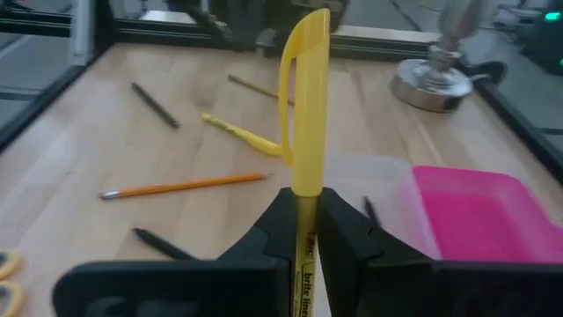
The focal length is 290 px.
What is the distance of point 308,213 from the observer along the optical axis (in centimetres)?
9.6

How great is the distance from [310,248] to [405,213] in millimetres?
238

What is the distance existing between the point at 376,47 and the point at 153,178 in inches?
20.06

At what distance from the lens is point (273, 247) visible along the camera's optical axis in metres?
0.064

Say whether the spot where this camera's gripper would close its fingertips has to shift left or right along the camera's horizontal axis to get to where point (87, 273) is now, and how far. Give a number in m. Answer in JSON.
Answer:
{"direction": "left", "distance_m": 0.033}

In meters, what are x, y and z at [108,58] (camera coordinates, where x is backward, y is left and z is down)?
(-0.524, 0.320, -0.184)

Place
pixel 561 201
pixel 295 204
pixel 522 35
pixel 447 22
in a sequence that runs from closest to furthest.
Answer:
pixel 295 204, pixel 561 201, pixel 447 22, pixel 522 35

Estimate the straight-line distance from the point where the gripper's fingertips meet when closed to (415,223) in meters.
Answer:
0.217

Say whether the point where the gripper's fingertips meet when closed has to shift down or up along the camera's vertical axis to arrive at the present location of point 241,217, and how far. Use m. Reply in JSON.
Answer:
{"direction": "down", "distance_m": 0.044}

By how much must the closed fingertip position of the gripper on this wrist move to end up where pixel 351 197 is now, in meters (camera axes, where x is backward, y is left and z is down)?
(-0.218, -0.070, 0.027)

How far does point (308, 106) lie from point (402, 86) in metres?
0.458

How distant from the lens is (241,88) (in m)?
0.484

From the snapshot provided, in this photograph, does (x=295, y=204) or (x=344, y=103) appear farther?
(x=344, y=103)

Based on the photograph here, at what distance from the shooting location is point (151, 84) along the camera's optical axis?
472 millimetres

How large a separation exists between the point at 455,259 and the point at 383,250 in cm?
28.0

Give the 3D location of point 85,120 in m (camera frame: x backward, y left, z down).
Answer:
(-0.396, 0.274, -0.053)

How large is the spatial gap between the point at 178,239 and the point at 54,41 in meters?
0.553

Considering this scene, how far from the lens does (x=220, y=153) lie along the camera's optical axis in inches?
14.55

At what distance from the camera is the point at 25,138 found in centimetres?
36.1

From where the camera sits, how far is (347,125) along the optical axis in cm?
43.1

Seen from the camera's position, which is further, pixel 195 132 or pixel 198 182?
pixel 195 132

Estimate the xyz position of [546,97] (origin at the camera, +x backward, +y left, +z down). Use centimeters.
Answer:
(-222.4, -209.1, -47.5)

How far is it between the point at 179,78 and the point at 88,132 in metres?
0.174

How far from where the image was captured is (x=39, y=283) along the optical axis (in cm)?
24.0

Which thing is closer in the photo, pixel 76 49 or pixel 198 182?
pixel 198 182

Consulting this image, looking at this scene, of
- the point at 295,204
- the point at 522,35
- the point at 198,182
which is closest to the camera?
the point at 295,204

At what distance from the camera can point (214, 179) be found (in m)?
0.331
